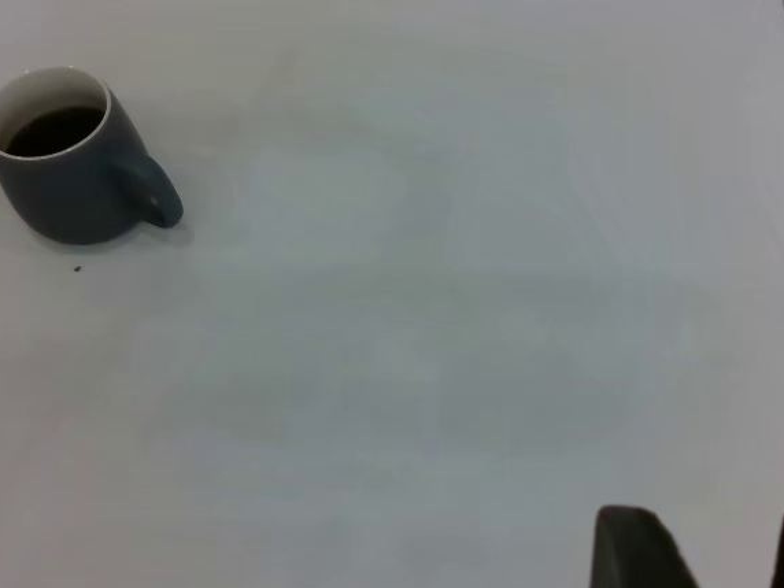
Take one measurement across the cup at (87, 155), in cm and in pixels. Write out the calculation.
Physical size ≈ 9.7 cm
Edge pixels: (12, 205), (133, 126)
Size in pixels = √((133 − 12)² + (205 − 126)²) = 145 px
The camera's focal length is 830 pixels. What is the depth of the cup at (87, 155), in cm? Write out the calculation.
Depth = focal length × physical size ÷ size in pixels = 830 × 9.7 ÷ 145 = 55.5 cm
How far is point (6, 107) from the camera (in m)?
0.542
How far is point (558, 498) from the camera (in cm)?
48.9
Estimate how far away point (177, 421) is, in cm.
51.3
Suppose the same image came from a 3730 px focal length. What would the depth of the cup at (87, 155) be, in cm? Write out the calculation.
Depth = focal length × physical size ÷ size in pixels = 3730 × 9.7 ÷ 145 = 249.5 cm
